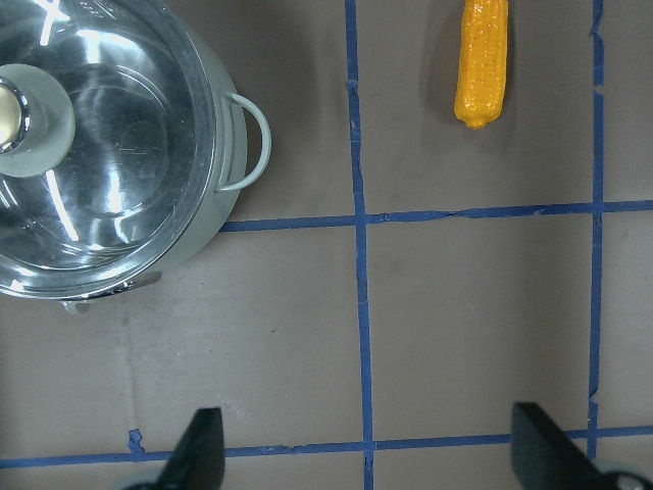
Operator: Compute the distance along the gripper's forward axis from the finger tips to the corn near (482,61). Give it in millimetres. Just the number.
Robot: 274
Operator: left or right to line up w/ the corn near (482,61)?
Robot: right
